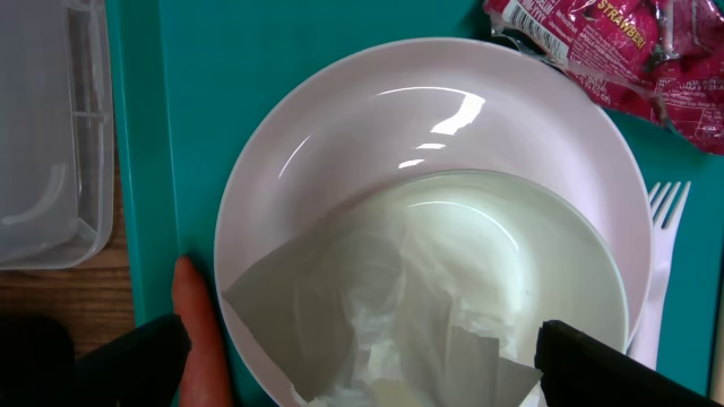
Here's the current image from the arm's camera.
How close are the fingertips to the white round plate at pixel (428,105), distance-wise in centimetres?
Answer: Roughly 10.3 cm.
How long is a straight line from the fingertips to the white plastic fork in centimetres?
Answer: Roughly 15.7 cm.
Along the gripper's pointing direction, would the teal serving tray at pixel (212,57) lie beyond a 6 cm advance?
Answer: Yes.
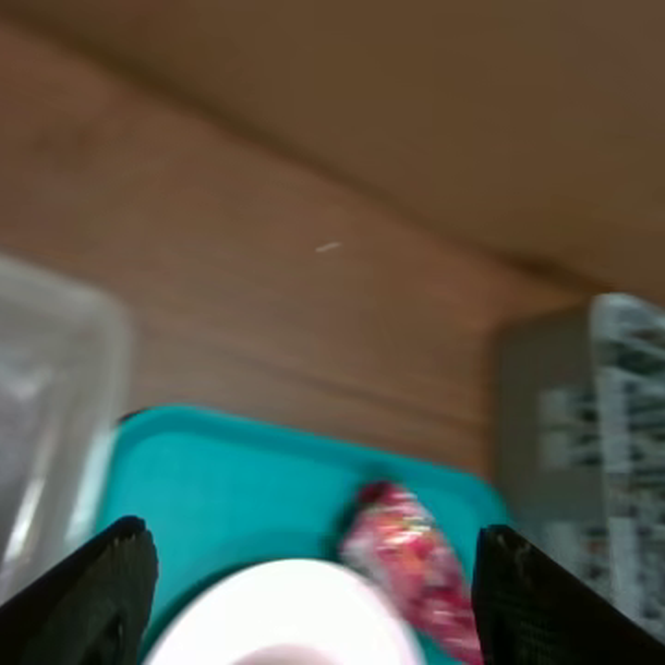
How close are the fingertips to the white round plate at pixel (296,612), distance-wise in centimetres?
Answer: Roughly 28.2 cm.
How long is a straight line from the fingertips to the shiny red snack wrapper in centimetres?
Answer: Roughly 30.2 cm.
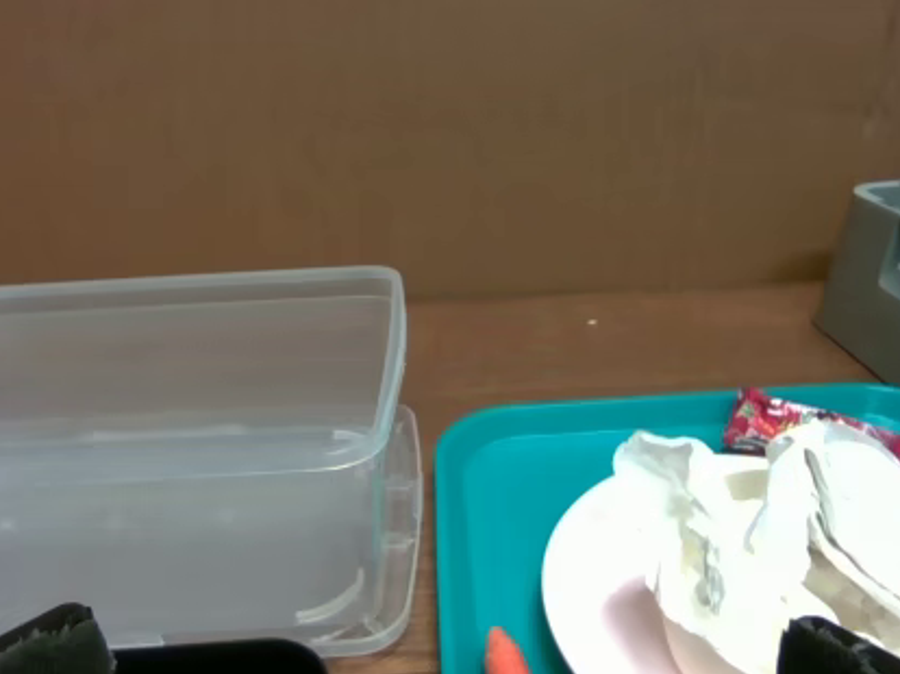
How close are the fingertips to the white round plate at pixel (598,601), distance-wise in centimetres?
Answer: Roughly 22.2 cm.
